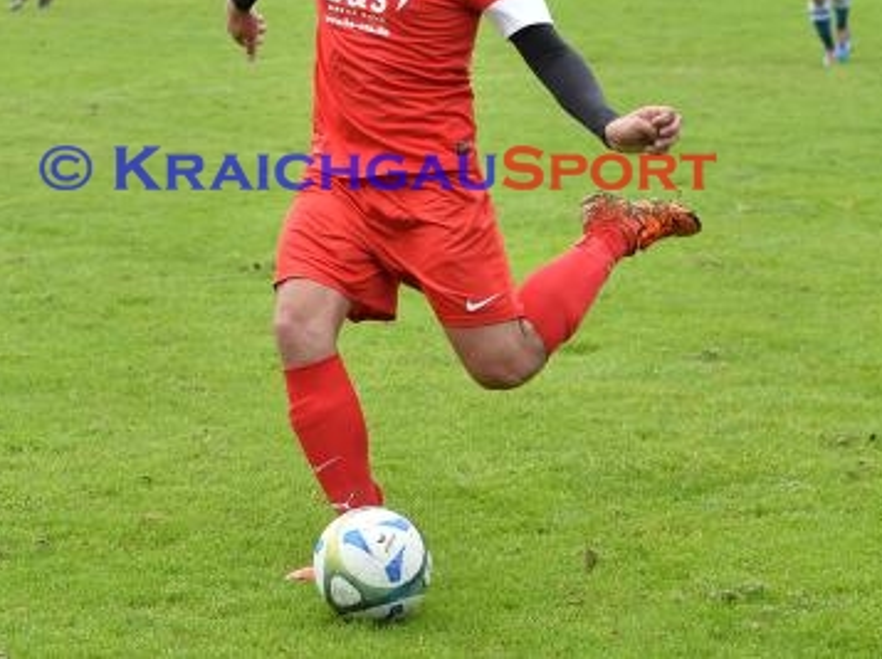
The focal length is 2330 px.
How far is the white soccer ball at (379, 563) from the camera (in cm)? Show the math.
Opposite edges: (312, 563), (432, 563)
True span ≈ 26.9 cm
Span in pixels = 432 − 312 = 120 px
Distance from the camera = focal length × true span ÷ span in pixels = 2330 × 26.9 ÷ 120 = 522.3 cm
